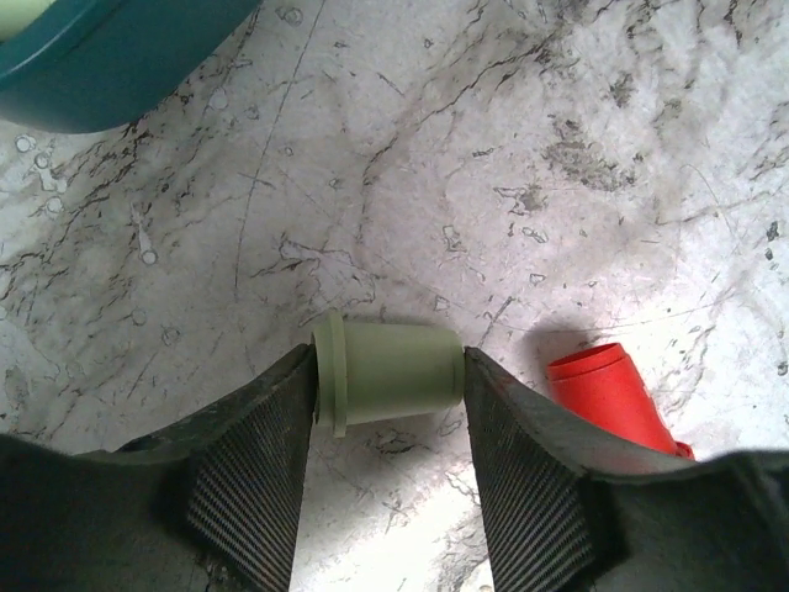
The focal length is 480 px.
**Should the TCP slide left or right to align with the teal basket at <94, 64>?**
left

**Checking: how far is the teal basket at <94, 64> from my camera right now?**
10.8 cm

